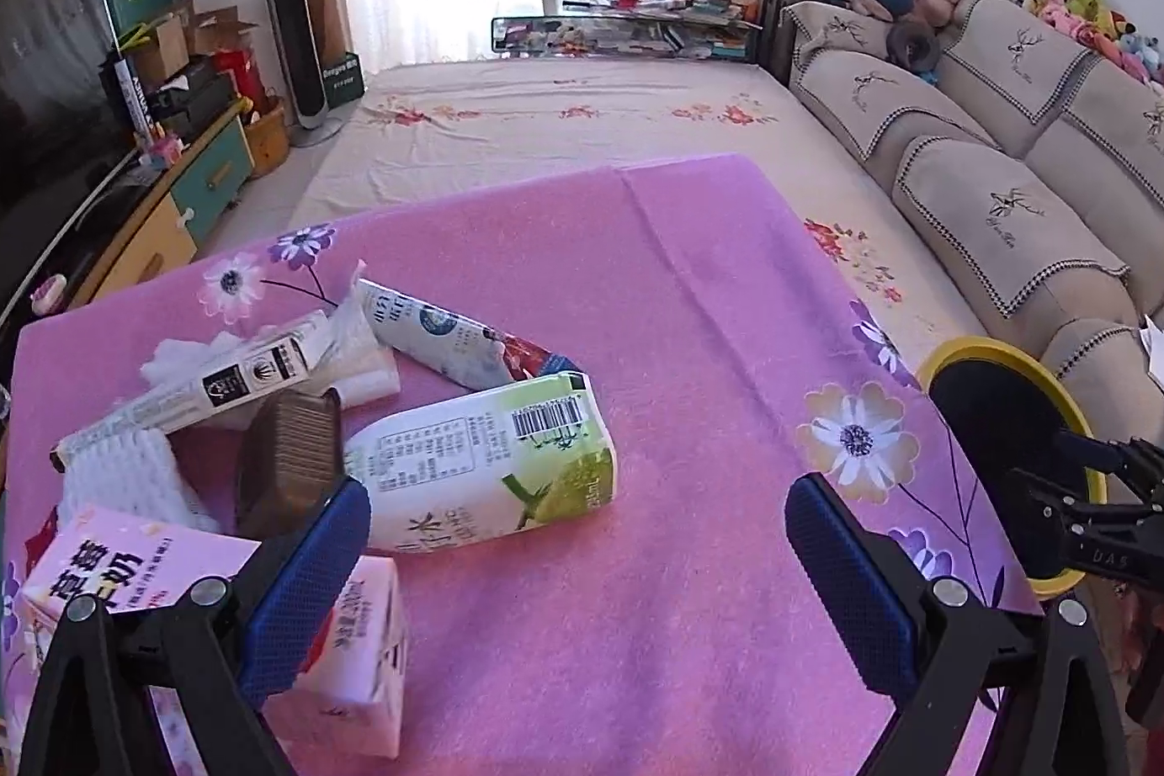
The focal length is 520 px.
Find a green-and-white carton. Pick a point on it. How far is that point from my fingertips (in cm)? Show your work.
Where the fingertips would meet: pixel (568, 476), depth ≈ 13.1 cm
Green-and-white carton: pixel (491, 468), depth ≈ 18.3 cm
Ahead = object depth - fingertip depth = 18.3 - 13.1 = 5.2 cm
Right of the fingertips ≈ -2.8 cm
Down from the fingertips ≈ 1.1 cm
Total distance = sqrt(ahead^2 + right^2 + down^2) = sqrt(5.2^2 + (-2.8)^2 + 1.1^2) = 6.0 cm
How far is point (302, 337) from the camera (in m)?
0.202
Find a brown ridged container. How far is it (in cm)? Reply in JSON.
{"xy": [290, 460], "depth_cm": 17.3}
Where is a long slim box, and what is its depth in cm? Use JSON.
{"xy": [197, 390], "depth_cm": 18.5}
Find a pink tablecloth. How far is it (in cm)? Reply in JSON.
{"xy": [657, 669], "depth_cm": 17.5}
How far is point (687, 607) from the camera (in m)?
0.193
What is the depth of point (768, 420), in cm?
25.3
